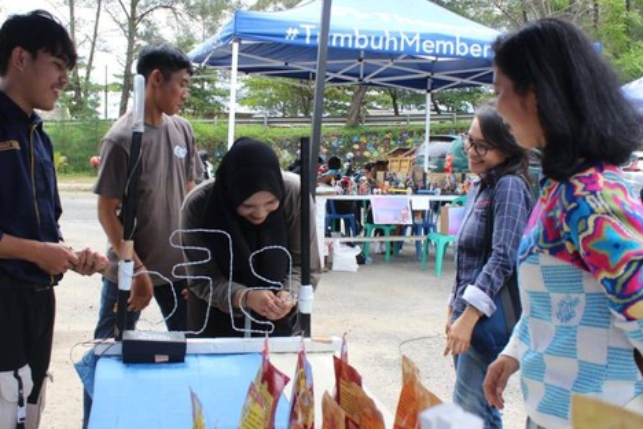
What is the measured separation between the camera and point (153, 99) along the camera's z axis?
2.88m

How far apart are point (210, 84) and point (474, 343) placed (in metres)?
29.5

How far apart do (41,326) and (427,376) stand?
2.88 metres

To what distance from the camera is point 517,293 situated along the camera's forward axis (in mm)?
2333

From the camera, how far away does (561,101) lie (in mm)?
1344

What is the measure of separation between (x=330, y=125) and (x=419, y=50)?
1919 cm

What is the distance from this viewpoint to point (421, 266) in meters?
8.13

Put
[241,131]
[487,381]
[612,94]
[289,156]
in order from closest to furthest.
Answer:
[612,94]
[487,381]
[289,156]
[241,131]

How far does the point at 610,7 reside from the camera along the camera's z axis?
2074 centimetres

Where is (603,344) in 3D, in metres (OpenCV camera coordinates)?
(0.58, 0.27, 1.33)

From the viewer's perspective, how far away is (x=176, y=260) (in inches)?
114

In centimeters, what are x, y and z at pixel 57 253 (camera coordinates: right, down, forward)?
(-86, 13, 198)

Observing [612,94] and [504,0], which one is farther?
[504,0]

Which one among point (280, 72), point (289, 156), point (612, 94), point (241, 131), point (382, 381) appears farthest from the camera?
point (241, 131)

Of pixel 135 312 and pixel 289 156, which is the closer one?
pixel 135 312

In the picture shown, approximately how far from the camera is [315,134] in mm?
2847

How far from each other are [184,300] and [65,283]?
4222 millimetres

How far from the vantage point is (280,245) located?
225 cm

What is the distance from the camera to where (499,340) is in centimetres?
227

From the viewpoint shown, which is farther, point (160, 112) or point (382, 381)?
point (382, 381)

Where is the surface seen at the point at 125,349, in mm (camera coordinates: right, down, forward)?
(-560, 387, 1762)

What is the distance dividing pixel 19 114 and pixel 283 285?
3.58 ft

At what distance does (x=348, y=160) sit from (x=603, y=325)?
71.7ft
